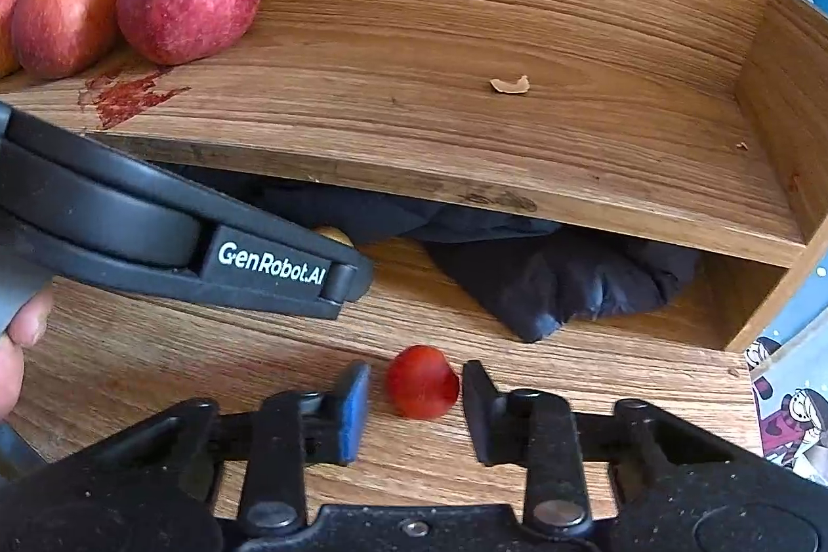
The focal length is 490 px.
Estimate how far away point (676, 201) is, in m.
0.145
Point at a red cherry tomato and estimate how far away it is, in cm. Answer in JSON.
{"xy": [423, 381], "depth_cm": 15.6}
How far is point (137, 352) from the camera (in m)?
0.173
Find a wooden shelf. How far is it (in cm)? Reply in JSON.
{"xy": [476, 129], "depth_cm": 16.4}
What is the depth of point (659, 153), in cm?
16.2
